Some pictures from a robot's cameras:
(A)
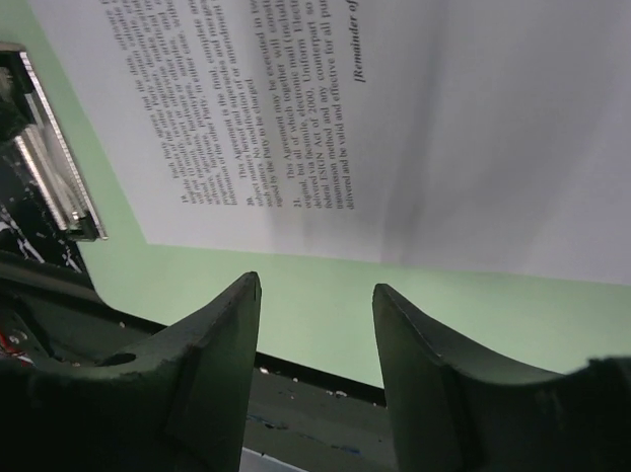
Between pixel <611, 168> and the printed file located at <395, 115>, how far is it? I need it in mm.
Roughly 64 millimetres
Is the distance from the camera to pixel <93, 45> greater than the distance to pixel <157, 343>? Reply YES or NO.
YES
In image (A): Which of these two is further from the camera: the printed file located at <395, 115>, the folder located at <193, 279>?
The folder
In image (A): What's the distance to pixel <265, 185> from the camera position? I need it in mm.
Roughly 159 millimetres
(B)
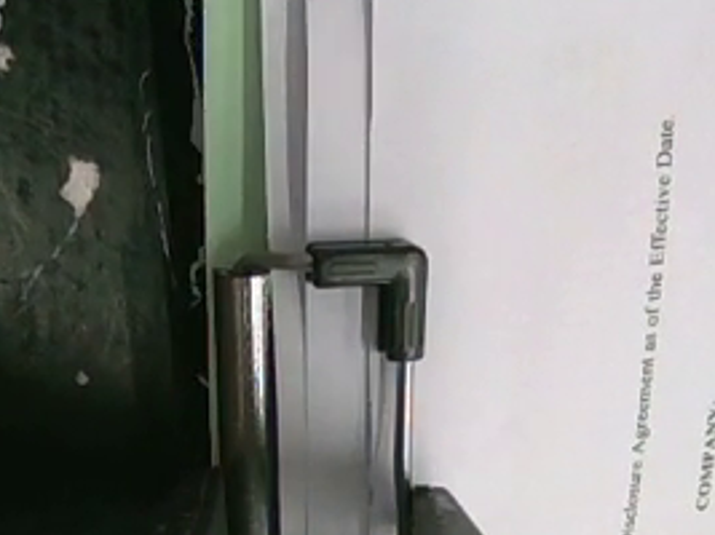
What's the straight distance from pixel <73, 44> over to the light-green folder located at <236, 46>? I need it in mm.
Roughly 21 millimetres
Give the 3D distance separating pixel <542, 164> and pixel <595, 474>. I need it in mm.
Roughly 60 millimetres
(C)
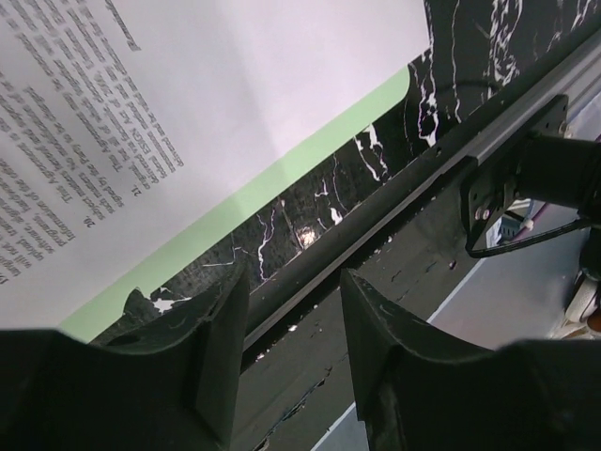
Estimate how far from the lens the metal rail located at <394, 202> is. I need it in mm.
Roughly 274 millimetres
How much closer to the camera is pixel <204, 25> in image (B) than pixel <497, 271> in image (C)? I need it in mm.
297 millimetres
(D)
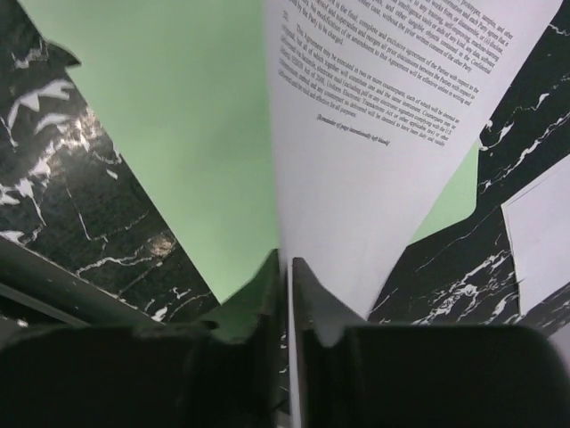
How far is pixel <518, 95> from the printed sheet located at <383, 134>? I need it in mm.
Roughly 110 millimetres
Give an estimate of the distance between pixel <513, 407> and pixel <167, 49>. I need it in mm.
Roughly 175 millimetres
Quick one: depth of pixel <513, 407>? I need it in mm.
Roughly 30 millimetres
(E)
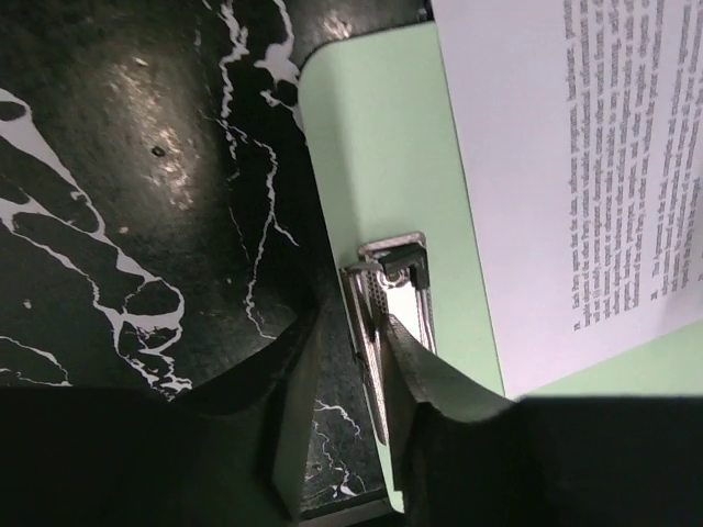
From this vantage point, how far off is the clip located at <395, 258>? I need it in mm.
Roughly 135 millimetres
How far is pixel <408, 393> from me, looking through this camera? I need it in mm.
Roughly 79 millimetres
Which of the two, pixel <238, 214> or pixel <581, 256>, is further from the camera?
Pixel <581, 256>
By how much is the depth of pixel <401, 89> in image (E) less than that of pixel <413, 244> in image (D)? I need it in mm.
176 millimetres
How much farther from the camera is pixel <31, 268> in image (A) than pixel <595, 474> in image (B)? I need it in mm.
91 millimetres
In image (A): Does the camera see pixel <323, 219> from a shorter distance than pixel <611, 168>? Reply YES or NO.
NO
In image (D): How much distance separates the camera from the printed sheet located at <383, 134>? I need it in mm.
Roughly 221 millimetres
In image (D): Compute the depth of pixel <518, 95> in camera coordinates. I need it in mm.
Roughly 244 millimetres
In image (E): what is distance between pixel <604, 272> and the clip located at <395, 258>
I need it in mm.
Roughly 88 millimetres
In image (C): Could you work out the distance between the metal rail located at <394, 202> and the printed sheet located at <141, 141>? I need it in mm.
Roughly 185 millimetres
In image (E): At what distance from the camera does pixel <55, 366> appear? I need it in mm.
Roughly 140 millimetres
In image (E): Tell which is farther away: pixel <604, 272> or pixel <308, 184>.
Pixel <604, 272>
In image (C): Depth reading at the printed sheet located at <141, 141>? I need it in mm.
Roughly 148 millimetres
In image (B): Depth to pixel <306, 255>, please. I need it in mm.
Roughly 145 millimetres
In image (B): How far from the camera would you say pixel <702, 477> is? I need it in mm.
Roughly 212 millimetres
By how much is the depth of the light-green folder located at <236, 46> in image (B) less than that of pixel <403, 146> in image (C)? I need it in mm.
118 millimetres
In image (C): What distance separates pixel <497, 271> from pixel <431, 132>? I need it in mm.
Roughly 244 millimetres
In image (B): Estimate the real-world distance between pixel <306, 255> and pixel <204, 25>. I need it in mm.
Roughly 33 millimetres
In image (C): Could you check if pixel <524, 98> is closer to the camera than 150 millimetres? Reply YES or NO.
NO
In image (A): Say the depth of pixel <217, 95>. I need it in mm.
Roughly 143 millimetres
